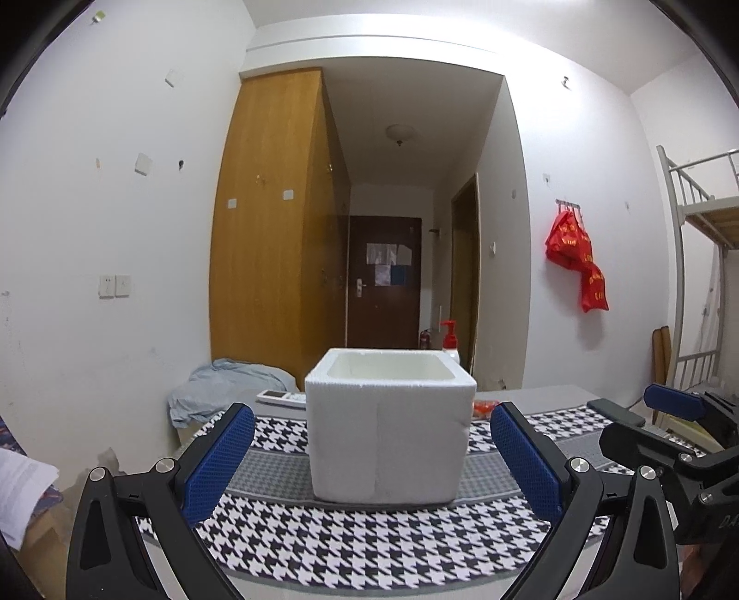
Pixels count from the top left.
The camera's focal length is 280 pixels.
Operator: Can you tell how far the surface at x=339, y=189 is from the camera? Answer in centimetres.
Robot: 278.2 centimetres
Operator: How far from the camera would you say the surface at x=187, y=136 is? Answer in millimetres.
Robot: 1008 millimetres
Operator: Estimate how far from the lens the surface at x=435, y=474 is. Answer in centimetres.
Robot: 28.4 centimetres
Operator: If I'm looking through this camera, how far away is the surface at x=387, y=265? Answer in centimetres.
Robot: 399.1 centimetres
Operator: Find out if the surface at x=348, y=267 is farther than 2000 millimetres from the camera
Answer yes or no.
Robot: yes
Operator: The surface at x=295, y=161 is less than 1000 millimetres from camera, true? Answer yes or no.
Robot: no
